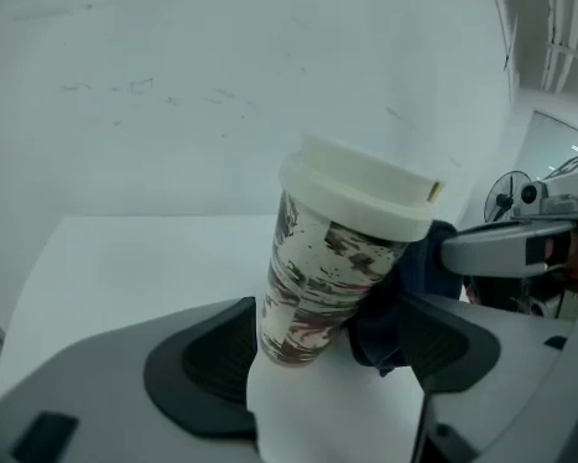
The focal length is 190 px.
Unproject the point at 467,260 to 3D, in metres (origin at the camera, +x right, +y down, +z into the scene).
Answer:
(0.114, 0.023, 0.089)

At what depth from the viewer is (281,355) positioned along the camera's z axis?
0.462 feet

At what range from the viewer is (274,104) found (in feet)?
0.968

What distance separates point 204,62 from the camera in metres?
0.213

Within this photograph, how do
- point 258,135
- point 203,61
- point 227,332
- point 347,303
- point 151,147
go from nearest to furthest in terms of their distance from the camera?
point 227,332 < point 347,303 < point 203,61 < point 151,147 < point 258,135

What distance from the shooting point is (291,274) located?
9.4cm

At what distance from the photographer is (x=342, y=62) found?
0.278 meters

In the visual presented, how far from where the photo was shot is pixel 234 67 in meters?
0.233

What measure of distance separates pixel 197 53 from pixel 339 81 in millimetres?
272

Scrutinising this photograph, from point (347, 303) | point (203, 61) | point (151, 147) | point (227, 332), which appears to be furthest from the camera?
point (151, 147)

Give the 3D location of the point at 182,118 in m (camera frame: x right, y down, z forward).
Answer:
(-0.177, -0.173, 0.254)

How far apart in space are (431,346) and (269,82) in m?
0.380

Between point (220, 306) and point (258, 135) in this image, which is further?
point (258, 135)

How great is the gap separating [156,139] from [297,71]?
0.882ft

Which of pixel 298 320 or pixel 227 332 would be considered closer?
pixel 227 332

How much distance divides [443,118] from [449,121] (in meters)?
0.075

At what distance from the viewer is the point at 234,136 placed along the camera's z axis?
307 mm

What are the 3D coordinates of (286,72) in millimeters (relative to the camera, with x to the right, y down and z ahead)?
(-15, -279, 264)

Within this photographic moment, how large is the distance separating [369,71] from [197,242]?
49.2cm

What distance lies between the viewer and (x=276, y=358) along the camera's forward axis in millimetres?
147

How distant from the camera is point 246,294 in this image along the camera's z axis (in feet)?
0.773

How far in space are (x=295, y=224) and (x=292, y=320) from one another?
6.2 centimetres

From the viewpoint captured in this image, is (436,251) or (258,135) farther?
(258,135)
